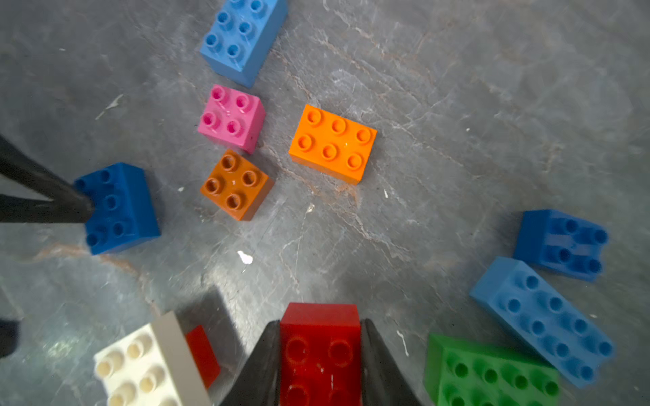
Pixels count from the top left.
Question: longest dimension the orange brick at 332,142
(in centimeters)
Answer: 4.8

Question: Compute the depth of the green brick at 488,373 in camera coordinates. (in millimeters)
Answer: 127

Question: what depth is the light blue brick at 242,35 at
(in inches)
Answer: 5.7

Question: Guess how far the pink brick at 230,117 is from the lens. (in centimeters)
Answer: 14.5

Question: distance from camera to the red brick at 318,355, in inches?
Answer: 3.4

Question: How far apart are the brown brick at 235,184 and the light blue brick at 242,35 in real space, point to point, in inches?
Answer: 3.5

